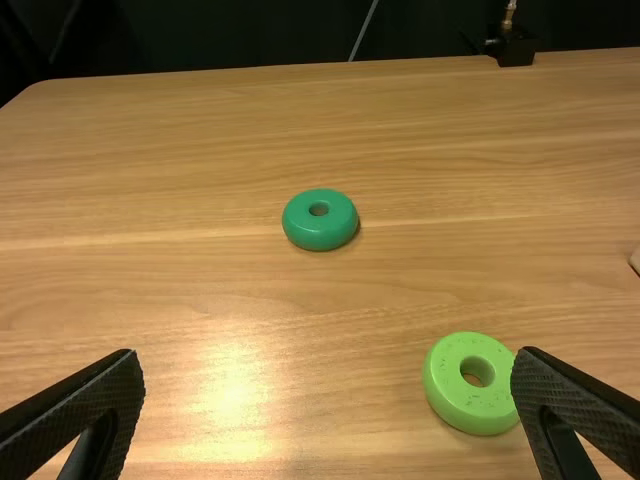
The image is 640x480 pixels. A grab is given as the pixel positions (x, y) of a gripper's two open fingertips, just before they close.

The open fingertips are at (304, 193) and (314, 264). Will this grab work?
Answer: Yes

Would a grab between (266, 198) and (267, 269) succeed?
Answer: No

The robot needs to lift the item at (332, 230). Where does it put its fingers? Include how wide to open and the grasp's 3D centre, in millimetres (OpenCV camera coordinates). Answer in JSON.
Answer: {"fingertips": [[270, 227], [370, 221]], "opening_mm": 78, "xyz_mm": [-2, -10, 306]}

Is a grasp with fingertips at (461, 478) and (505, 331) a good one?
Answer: Yes

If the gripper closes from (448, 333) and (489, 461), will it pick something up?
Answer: Yes

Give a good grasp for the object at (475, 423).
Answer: [[458, 457], [470, 329]]

